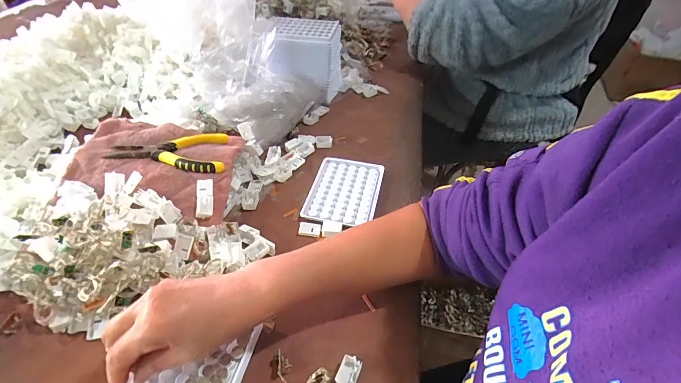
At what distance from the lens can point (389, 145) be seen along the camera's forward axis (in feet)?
2.03

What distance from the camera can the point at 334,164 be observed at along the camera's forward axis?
1.824 ft

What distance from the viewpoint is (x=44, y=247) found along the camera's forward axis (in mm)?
386

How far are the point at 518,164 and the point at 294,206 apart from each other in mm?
300

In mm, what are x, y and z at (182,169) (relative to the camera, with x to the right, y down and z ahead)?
(-211, -30, 482)

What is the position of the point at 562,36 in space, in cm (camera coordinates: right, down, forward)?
(46.8, -32.6, 76.1)

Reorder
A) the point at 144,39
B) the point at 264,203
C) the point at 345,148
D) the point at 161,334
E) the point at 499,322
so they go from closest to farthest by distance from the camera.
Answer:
the point at 161,334
the point at 499,322
the point at 264,203
the point at 345,148
the point at 144,39

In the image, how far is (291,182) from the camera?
1.773 ft

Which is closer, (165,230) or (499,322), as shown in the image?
(499,322)

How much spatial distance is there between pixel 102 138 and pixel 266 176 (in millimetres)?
234

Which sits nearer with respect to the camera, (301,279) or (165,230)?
(301,279)

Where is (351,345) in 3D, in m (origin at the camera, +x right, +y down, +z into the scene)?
(0.011, 0.153, 0.358)

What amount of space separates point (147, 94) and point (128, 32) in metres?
0.18

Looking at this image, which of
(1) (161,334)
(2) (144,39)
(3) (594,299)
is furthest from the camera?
(2) (144,39)

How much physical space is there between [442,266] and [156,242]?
0.32 m

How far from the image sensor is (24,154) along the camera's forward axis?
547 mm

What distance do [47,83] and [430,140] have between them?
0.83 meters

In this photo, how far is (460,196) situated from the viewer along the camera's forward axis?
34.6cm

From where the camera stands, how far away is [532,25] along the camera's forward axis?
713 mm

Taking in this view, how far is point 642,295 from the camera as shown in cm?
18.8

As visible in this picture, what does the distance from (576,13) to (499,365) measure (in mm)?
737

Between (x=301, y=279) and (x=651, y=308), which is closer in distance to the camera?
(x=651, y=308)

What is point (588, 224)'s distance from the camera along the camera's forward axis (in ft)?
0.72
